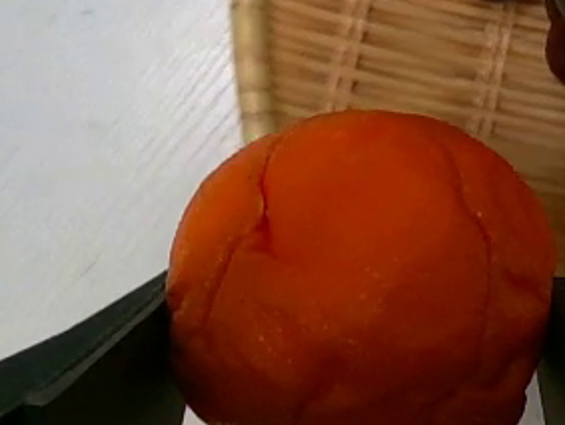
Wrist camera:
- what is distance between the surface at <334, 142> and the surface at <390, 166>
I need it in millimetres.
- ~9 millimetres
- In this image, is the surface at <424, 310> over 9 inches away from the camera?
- nope
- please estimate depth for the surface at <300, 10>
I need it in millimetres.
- I'd estimate 203 millimetres.
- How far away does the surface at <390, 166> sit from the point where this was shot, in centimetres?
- 11.0 centimetres from the camera.
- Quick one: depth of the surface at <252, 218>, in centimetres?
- That's 11.1 centimetres.
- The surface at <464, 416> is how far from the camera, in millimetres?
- I'd estimate 109 millimetres.
